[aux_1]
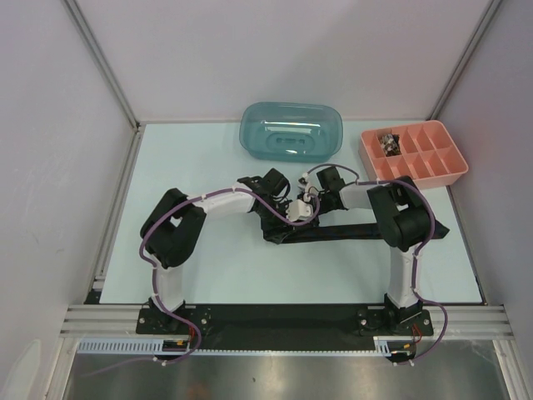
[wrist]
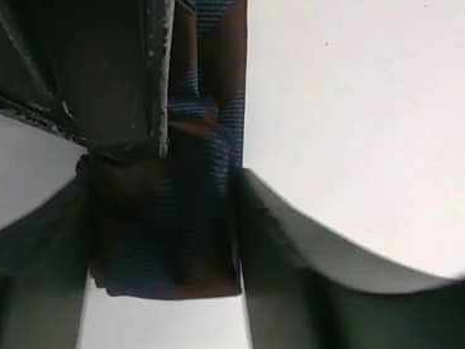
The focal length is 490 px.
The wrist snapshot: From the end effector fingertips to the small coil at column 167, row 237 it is 2.3 centimetres.
